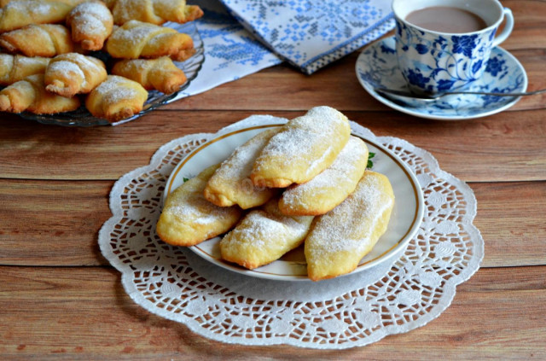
How far from the camera would you say the blue and white saucer located at (x=444, y=107) is? Round it.

80 cm

am i right that the white cloth located at (x=293, y=300) is further from camera than the point at (x=177, y=43)
Write 1 for yes and 0 for no.

0

Range to the plate of crescent rolls located at (x=292, y=200)? Round it.

60 cm

